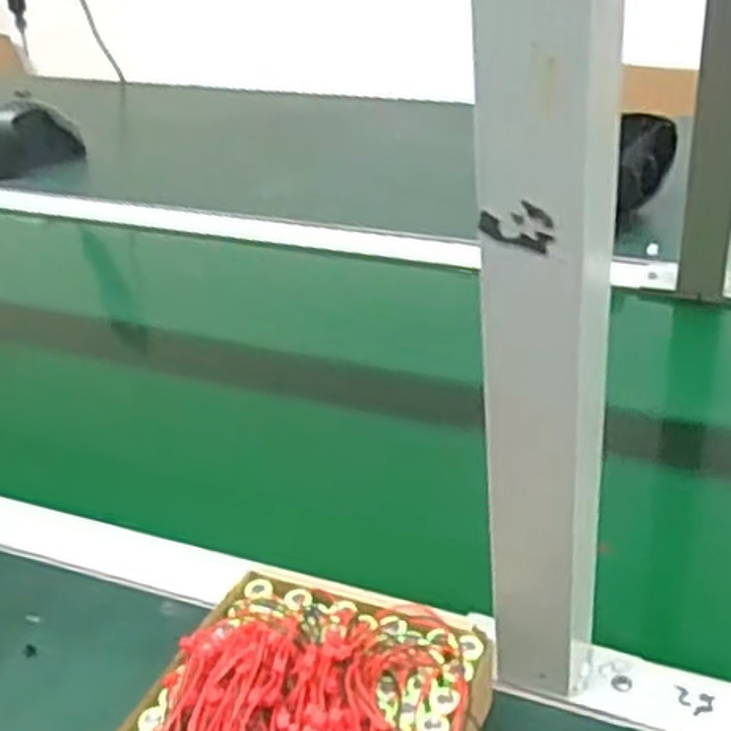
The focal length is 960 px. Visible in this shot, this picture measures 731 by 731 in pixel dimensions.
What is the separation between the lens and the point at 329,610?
46.4cm

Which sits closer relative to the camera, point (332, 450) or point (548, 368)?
point (548, 368)

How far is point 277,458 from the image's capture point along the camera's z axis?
4.908 feet

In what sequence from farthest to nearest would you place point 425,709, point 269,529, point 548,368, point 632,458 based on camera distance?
1. point 269,529
2. point 632,458
3. point 425,709
4. point 548,368

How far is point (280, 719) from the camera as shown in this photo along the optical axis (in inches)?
15.37

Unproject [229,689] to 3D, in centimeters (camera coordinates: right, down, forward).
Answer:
(-5.9, 14.0, 40.5)

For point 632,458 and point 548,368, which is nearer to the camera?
point 548,368

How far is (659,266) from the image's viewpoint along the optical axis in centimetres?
83.9

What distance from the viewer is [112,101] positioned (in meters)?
1.503

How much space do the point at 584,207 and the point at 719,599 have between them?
69.5cm

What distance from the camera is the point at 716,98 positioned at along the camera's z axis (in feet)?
2.348

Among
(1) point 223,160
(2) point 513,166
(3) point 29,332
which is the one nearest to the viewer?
(2) point 513,166

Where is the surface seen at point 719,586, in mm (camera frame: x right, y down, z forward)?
(348, 217, 904)

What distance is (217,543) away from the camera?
1.413 meters

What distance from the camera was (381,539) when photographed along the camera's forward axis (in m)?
1.624

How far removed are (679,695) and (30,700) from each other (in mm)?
342

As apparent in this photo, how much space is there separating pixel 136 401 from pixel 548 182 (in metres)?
1.059

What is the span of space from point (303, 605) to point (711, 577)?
583mm

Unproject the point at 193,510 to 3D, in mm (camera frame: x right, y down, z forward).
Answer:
(-245, 212, 1382)

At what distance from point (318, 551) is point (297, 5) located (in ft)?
2.737

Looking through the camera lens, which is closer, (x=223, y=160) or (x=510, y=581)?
(x=510, y=581)

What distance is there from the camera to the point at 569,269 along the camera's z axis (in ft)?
1.128

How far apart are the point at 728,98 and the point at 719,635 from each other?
20.26 inches
